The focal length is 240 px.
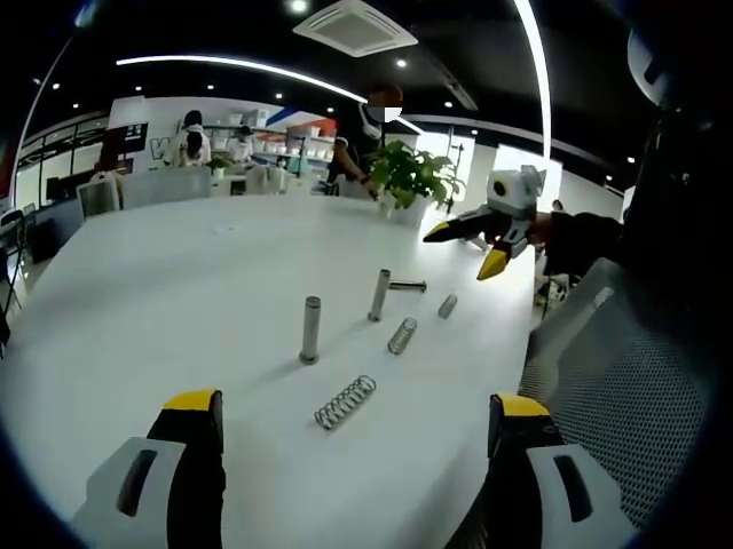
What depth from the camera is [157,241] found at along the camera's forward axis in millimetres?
358

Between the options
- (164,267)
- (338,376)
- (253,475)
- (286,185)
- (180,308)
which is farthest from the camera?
(286,185)

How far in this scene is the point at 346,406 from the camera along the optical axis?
15.6cm

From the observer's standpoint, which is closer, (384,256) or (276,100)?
(384,256)

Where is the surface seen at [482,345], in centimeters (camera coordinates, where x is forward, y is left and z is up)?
(25.7, -14.3, -7.6)

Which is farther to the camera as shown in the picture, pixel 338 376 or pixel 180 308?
pixel 180 308

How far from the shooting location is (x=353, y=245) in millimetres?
528

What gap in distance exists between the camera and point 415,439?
139mm

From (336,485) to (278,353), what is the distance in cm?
12.2

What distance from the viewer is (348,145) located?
141.4cm

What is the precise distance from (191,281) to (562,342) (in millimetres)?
485

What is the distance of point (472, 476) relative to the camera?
111 mm

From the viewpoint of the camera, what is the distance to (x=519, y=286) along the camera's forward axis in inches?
19.69

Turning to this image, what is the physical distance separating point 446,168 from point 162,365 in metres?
0.92

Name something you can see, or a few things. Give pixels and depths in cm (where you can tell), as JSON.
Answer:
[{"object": "grey mesh chair", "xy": [641, 389]}, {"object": "potted plant", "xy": [408, 170], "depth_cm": 79.2}]

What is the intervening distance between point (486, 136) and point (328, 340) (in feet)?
17.40

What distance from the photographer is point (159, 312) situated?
19.3cm

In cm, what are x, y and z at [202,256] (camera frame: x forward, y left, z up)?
(33.7, 26.6, 4.2)
